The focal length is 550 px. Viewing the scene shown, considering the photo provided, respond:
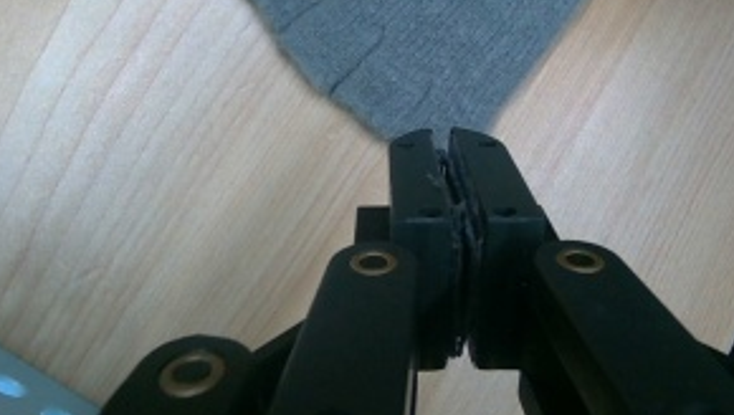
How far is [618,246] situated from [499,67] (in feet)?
0.234

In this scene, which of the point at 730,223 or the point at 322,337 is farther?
the point at 730,223

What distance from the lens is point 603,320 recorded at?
63 mm

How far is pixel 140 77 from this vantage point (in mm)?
169

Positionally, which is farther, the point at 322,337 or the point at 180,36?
the point at 180,36

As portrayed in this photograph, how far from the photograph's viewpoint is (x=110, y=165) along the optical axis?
166 millimetres

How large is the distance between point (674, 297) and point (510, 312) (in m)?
0.122

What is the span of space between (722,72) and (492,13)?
0.088 meters

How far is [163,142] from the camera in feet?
0.551

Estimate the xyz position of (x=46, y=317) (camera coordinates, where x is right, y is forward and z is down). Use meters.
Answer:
(-0.089, 0.160, 0.031)

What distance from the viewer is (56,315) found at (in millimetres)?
160

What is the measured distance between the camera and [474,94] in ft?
0.576

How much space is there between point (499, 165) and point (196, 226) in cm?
10.1

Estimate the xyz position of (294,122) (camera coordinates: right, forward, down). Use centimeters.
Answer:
(-2.2, 17.2, -2.7)

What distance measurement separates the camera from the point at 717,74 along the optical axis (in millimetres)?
187

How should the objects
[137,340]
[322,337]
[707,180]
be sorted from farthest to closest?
1. [707,180]
2. [137,340]
3. [322,337]

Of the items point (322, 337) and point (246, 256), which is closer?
point (322, 337)

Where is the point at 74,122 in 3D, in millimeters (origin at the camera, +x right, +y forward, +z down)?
(-86, 166, -25)

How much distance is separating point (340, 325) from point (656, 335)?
3.7 cm

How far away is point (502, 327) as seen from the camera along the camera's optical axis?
87 mm

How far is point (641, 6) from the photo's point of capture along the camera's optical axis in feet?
0.613

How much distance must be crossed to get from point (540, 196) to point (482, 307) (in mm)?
100

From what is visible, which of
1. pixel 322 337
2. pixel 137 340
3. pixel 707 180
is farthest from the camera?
pixel 707 180
